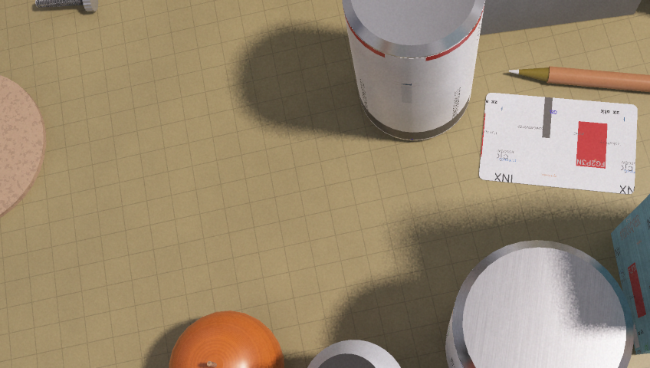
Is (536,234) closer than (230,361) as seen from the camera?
No

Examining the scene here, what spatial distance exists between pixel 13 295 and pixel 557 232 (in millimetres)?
317

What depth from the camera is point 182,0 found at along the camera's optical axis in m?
0.53

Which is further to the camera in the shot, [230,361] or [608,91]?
[608,91]

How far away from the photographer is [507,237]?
46.3 cm

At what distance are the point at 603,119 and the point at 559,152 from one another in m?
0.03

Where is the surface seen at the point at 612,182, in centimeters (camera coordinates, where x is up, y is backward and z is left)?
(0.1, -46.4, -16.2)

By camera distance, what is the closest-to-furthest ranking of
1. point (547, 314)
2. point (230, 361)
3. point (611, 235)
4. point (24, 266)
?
1. point (547, 314)
2. point (230, 361)
3. point (611, 235)
4. point (24, 266)

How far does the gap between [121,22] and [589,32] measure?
29.1 centimetres

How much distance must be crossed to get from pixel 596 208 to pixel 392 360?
16.8 cm

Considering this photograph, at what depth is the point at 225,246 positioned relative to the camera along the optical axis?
0.48 m

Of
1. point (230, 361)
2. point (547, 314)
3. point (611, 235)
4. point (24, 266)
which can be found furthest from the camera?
point (24, 266)

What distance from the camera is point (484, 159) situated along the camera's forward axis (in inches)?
18.76

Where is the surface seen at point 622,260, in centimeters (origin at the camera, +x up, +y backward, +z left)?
(-4.1, -43.9, -15.8)

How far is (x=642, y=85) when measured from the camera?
470 mm

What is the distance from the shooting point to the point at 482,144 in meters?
0.48

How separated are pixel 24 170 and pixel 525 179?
300mm

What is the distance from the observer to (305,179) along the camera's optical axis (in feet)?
1.59

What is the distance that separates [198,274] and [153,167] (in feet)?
0.24

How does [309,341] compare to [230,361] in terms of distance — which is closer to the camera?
[230,361]

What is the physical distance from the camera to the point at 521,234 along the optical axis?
1.518 feet

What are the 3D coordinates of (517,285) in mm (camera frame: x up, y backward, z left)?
(-43, -347, -81)

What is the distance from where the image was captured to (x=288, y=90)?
1.650 ft
